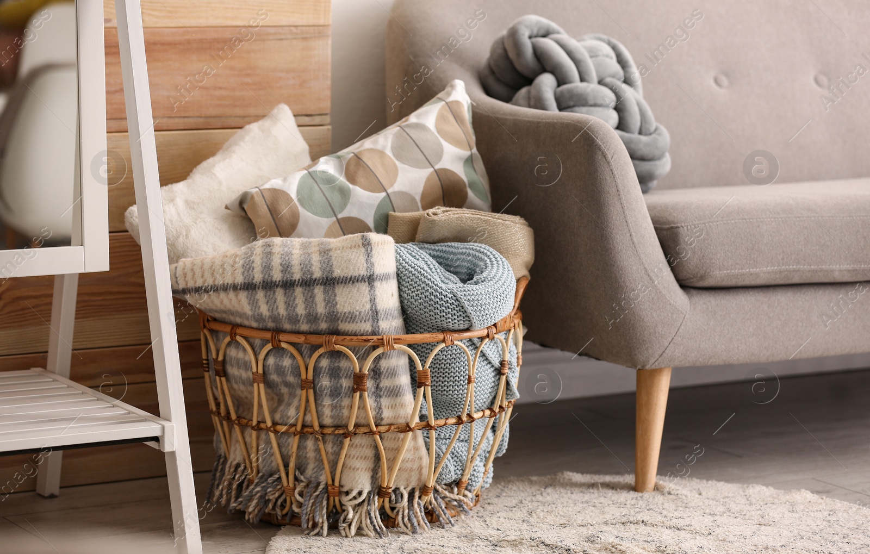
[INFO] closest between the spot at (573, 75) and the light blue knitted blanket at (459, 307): the light blue knitted blanket at (459, 307)
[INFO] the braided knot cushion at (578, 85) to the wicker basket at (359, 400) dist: 0.7 meters
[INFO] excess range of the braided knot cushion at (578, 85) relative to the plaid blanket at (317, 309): 0.5 meters
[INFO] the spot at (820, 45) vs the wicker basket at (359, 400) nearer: the wicker basket at (359, 400)
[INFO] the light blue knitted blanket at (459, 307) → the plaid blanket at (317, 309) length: 0.2 meters
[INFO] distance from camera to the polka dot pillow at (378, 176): 1.8 meters
